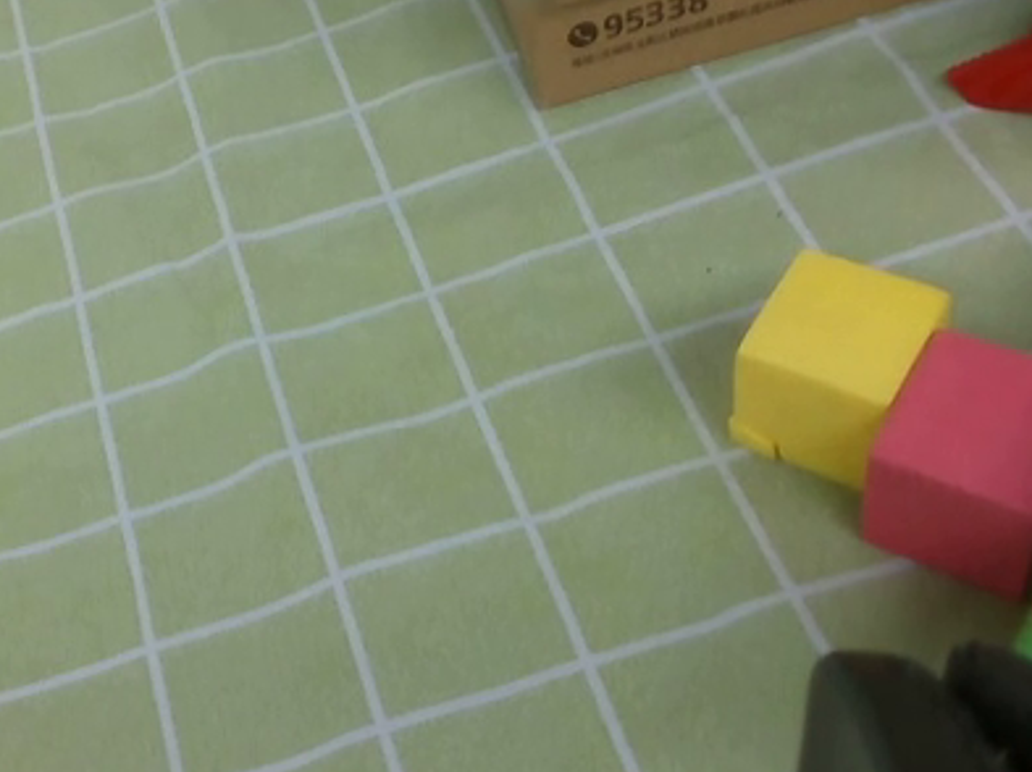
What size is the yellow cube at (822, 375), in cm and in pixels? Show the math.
Physical size ≈ 4.8 cm
Endpoints: (779, 458), (876, 272)
Apparent size = √((876 − 779)² + (458 − 272)²) = 210 px
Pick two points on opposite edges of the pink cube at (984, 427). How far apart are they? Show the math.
Physical size ≈ 5.0 cm
Endpoints: (932, 565), (1015, 349)
Apparent size = √((1015 − 932)² + (565 − 349)²) = 231 px
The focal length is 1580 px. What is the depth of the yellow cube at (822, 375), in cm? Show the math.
Depth = focal length × physical size ÷ apparent size = 1580 × 4.8 ÷ 210 = 36.1 cm
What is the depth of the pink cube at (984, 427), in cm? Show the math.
Depth = focal length × physical size ÷ apparent size = 1580 × 5.0 ÷ 231 = 34.2 cm
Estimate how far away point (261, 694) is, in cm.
36.7
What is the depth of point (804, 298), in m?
0.364
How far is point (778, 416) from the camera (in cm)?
36.8
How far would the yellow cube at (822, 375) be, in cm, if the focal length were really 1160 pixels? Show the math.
Depth = focal length × physical size ÷ apparent size = 1160 × 4.8 ÷ 210 = 26.5 cm
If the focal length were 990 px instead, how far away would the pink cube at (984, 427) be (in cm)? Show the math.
Depth = focal length × physical size ÷ apparent size = 990 × 5.0 ÷ 231 = 21.4 cm
